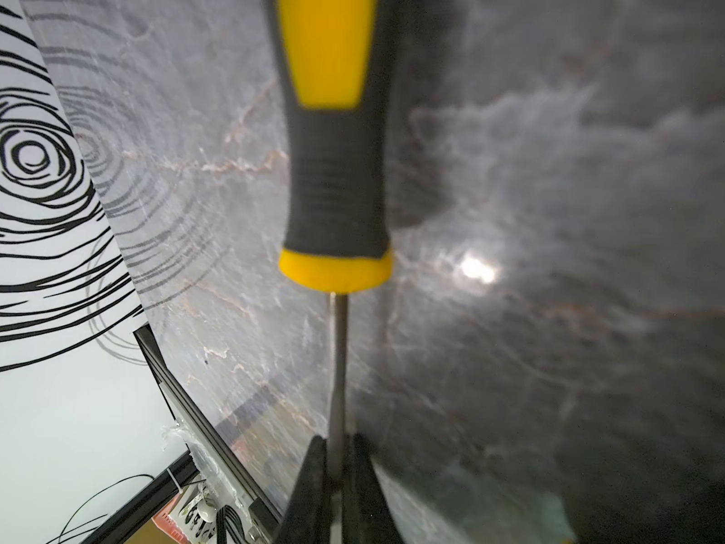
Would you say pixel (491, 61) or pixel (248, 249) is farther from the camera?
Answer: pixel (248, 249)
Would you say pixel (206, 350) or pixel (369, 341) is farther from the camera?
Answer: pixel (206, 350)
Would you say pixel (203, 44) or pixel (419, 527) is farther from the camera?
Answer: pixel (419, 527)
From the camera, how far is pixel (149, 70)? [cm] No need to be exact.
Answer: 8 cm
